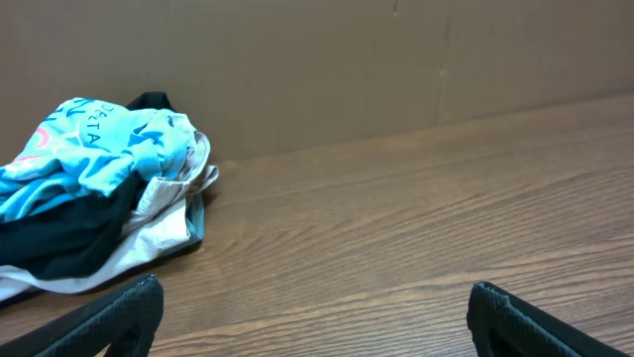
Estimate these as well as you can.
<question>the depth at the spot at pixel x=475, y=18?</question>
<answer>22.1 in</answer>
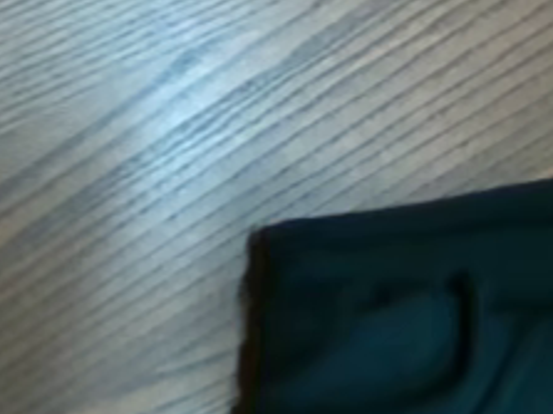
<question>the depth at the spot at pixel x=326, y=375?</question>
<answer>13.5 in</answer>
